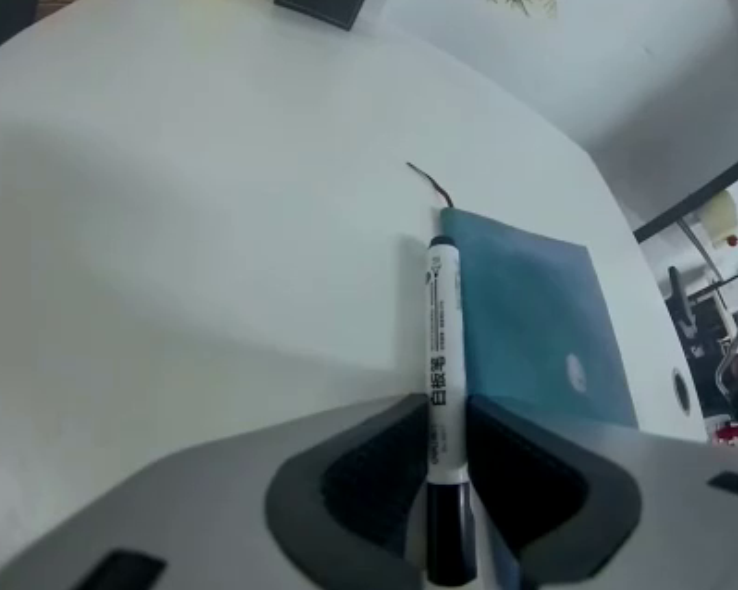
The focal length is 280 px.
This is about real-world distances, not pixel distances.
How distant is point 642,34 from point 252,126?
2.775 ft

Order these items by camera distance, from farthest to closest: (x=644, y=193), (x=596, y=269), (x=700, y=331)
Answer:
1. (x=700, y=331)
2. (x=644, y=193)
3. (x=596, y=269)

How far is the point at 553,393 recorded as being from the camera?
0.125 meters

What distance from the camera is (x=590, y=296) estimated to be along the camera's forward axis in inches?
6.78

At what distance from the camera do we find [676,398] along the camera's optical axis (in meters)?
0.199

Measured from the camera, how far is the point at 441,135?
209mm

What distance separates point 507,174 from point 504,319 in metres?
0.171

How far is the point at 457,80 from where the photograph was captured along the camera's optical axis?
0.961 feet

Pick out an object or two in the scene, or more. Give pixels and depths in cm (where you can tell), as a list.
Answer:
- white desk [132,224]
- white marker pen [439,335]
- blue notebook [542,322]: 14.3 cm
- thin wire [431,182]

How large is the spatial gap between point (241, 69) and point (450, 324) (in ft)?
0.705

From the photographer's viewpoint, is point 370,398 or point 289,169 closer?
point 370,398

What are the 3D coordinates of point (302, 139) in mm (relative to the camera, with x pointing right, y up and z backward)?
(-42, 88, -151)

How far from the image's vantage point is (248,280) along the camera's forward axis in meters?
0.113

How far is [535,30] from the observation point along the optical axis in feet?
1.196

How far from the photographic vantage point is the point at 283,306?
11.4 cm

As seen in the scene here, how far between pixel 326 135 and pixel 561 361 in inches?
7.81

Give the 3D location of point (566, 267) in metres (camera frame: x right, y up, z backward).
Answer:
(0.148, 0.019, -0.174)

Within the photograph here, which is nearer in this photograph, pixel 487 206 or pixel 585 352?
pixel 585 352
